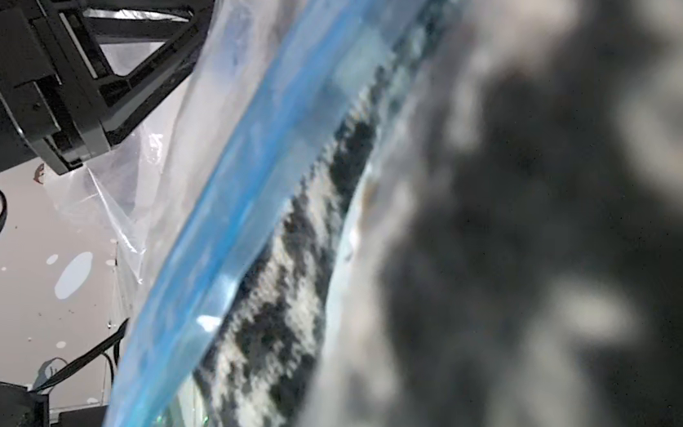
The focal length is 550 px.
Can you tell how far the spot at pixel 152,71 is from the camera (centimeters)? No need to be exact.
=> 23
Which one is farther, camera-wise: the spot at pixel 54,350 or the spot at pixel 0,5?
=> spot at pixel 54,350
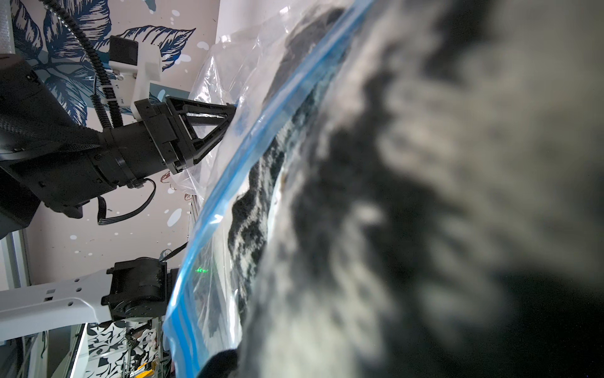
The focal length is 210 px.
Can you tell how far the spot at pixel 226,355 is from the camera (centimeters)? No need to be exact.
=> 7
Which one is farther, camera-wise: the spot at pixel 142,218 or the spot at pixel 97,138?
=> spot at pixel 142,218
